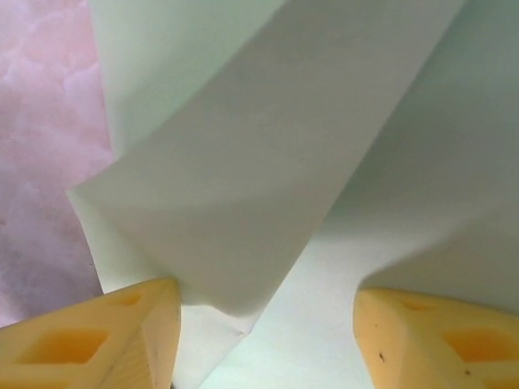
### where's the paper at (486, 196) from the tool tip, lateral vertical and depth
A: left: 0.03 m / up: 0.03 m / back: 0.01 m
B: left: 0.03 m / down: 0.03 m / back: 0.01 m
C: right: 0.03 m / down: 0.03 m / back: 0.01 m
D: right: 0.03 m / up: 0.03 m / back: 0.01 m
D

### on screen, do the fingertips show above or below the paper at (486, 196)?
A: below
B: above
A

